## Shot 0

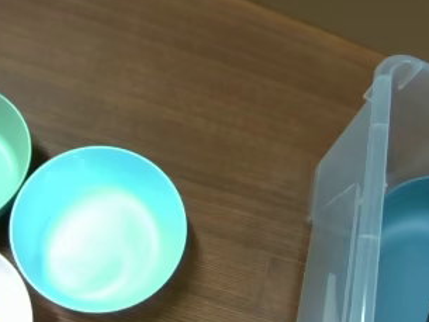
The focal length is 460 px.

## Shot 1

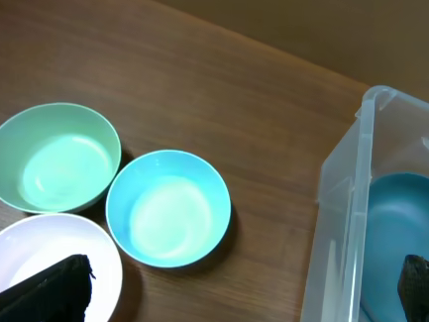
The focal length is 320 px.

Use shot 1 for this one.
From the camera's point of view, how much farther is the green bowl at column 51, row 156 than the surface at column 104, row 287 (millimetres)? 62
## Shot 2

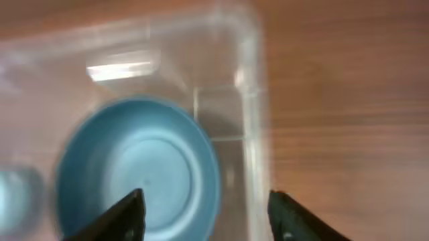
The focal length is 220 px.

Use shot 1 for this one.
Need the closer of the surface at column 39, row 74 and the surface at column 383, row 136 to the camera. surface at column 383, row 136
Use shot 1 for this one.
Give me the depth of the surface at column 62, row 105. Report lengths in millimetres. 358
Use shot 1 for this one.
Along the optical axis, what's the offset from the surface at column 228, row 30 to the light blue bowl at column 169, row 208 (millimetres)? -148
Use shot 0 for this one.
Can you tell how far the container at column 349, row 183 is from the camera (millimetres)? 326
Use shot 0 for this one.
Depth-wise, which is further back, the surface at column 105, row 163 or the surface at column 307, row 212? surface at column 307, row 212
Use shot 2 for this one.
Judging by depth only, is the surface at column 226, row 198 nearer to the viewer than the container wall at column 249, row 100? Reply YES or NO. NO
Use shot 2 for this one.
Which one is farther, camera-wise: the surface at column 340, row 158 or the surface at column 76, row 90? surface at column 76, row 90
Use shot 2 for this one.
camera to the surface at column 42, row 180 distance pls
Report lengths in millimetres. 350
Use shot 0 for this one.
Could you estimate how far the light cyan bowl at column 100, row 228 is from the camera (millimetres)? 361
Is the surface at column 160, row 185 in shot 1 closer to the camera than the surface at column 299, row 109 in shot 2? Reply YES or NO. NO
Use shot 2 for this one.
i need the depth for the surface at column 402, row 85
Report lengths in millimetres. 261
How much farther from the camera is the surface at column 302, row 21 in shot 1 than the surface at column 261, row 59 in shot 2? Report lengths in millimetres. 151
